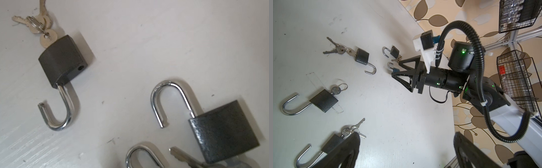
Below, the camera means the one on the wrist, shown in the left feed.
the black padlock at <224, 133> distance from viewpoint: 105 mm.
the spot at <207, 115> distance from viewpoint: 109 mm.
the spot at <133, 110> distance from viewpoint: 127 mm.
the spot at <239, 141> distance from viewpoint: 103 mm.
